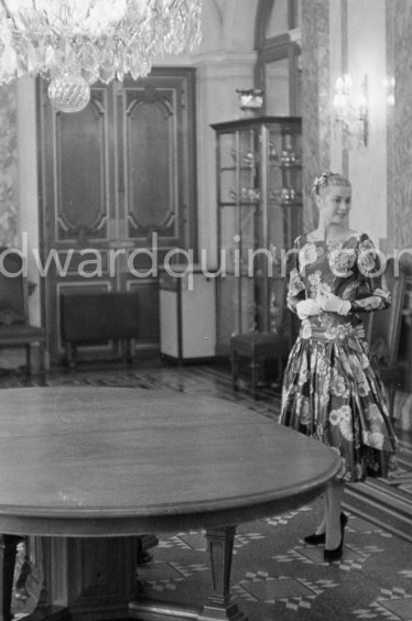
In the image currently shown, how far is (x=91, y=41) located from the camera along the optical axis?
6.04 metres

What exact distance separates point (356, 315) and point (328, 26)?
4.17m

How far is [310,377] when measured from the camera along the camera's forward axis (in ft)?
17.9

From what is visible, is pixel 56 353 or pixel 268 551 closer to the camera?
pixel 268 551

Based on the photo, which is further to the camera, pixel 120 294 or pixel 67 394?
pixel 120 294

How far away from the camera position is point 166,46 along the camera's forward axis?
619 centimetres

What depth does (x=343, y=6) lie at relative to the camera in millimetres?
9102

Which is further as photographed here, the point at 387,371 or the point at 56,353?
the point at 56,353

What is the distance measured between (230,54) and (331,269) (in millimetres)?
6568

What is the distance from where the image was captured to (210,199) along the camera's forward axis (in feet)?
39.0

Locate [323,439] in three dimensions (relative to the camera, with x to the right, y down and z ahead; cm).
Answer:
(50, 55, 537)

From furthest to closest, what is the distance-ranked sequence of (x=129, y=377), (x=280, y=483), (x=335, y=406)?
1. (x=129, y=377)
2. (x=335, y=406)
3. (x=280, y=483)

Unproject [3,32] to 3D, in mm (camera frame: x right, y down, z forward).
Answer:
(-990, -1362, 6103)

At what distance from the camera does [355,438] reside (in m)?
5.38

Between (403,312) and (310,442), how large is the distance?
3759mm

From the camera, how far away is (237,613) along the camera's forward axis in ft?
14.6

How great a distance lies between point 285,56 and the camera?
11.1 m

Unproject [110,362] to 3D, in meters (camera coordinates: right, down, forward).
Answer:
(-0.89, 0.49, 11.77)

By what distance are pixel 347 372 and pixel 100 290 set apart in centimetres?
654

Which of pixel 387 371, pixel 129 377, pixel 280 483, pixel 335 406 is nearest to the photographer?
pixel 280 483

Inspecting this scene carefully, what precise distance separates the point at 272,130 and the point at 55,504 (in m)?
6.66

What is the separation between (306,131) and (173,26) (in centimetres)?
367

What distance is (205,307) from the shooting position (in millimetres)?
11490
